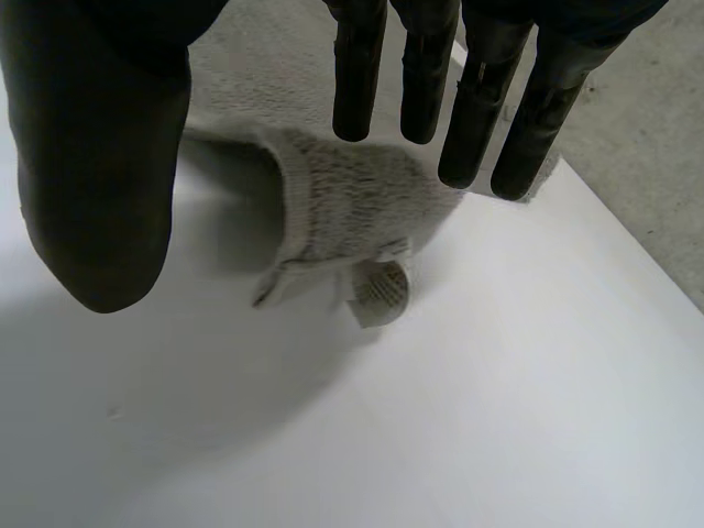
Operator: camera to pixel x=56, y=503 distance pls
Robot: Approximately 0.164 meters.
Operator: Tell me how far into the scene pixel x=627, y=301 sits, measured from the camera.
Robot: Approximately 0.447 meters.
Operator: Find which of pixel x=510, y=462 and pixel x=608, y=195 lies farther from the camera.
Robot: Pixel x=608, y=195.
